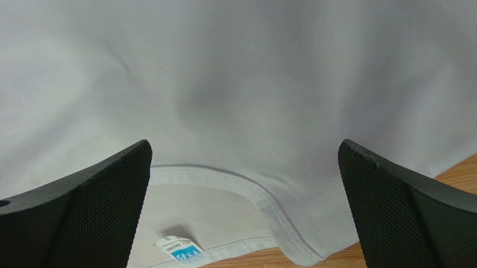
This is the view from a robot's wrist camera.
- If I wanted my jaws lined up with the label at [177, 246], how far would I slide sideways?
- 5.0 cm to the left
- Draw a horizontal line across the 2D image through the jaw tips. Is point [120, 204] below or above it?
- below
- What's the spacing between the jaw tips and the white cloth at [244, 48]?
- 4.5 cm
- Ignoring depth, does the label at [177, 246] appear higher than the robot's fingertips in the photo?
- no
